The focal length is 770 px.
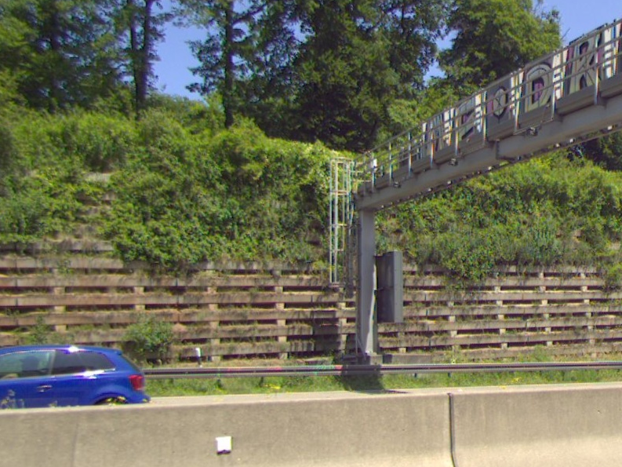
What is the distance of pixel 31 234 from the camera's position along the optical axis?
27804mm

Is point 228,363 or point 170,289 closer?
point 228,363

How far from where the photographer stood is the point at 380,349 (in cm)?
2715

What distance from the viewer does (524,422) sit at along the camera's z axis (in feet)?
20.7

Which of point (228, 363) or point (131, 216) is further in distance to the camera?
point (131, 216)

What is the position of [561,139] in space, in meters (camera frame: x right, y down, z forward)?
(5.67, -2.13, 17.21)

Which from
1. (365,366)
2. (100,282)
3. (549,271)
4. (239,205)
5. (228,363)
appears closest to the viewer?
(228,363)

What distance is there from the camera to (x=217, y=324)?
28.8 m

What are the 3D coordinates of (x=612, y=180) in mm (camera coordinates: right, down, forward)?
(14397, -2614, 35646)

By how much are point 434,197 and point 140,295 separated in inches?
485

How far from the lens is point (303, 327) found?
2978 cm

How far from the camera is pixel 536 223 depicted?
111 ft

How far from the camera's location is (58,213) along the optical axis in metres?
28.5

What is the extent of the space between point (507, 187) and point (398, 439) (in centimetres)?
2992

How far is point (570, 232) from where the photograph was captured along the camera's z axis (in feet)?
115

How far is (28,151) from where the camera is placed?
29.1m

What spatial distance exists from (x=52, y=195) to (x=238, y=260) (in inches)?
245

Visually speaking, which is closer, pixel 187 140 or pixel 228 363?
pixel 228 363

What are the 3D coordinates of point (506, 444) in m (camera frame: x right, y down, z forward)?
(1.60, 1.69, 6.18)

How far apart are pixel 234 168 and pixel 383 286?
744 centimetres

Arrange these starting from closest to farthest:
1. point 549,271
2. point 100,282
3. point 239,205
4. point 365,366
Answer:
1. point 365,366
2. point 100,282
3. point 239,205
4. point 549,271

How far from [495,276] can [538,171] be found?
18.8 ft

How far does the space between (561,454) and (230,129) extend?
25.2 metres
